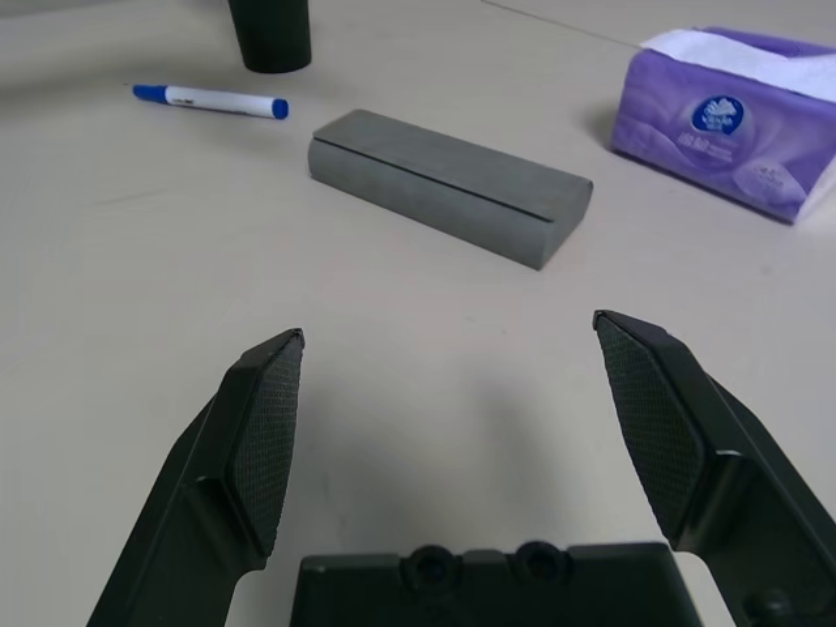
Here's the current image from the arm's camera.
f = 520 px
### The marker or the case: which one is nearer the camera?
The case

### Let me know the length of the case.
About 162 mm

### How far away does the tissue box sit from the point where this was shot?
About 280 mm

